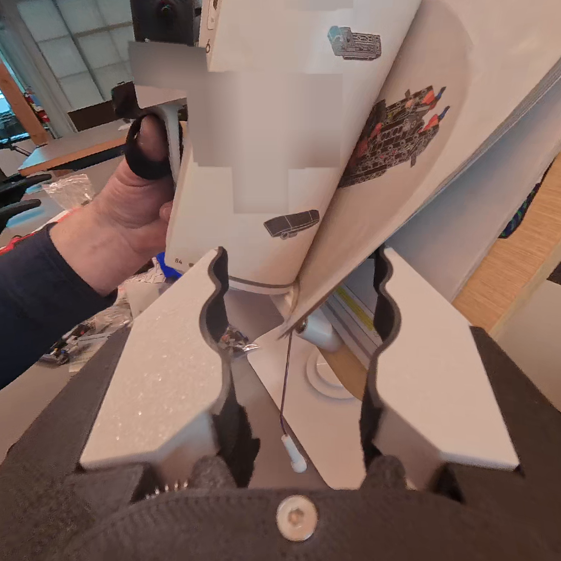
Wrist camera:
need distance the spot at (104, 351) to the spot at (490, 53)
Give it in cm. Number only.
Answer:
15.3
Is the spot at (490, 53) less than 7.9 cm away from where the picture was taken?
Answer:
Nope.
What depth does the camera see the spot at (89, 232) at (cm)? Number only.
Answer:
30.7
In this image, is the spot at (450, 155) over 20 cm away from the camera?
Answer:
Nope.
